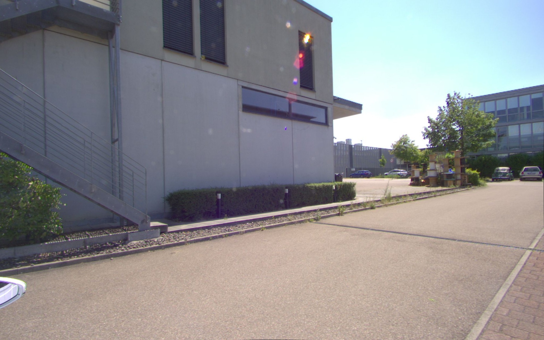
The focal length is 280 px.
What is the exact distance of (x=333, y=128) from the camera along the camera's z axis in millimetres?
14493

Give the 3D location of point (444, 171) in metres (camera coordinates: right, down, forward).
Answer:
(14.40, -0.33, 23.25)

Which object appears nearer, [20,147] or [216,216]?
[20,147]

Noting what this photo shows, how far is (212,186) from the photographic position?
9.80 m

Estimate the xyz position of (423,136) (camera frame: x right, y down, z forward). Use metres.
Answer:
(19.75, -4.80, 36.45)

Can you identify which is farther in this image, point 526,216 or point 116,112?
point 526,216

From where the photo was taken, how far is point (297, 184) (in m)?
12.5

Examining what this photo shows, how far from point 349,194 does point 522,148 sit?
37510 mm

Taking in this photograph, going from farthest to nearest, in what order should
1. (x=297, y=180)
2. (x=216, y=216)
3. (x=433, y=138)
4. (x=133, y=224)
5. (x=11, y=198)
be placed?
(x=433, y=138)
(x=297, y=180)
(x=216, y=216)
(x=133, y=224)
(x=11, y=198)

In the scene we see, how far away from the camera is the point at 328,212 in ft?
33.2

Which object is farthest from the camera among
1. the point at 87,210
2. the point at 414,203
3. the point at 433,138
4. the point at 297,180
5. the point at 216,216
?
the point at 433,138

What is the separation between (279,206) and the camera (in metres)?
10.3

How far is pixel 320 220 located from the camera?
9.18 m

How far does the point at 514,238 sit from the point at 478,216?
3.40m

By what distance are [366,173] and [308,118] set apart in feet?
130

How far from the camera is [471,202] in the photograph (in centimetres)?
1286

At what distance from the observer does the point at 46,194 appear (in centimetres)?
514

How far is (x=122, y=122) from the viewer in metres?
7.04

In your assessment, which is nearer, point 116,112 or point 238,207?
point 116,112

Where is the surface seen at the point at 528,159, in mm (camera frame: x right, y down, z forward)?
(31024, -1774, 33676)

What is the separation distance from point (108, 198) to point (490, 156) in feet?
145

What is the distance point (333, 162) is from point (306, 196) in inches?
156

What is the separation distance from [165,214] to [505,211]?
11.6 meters
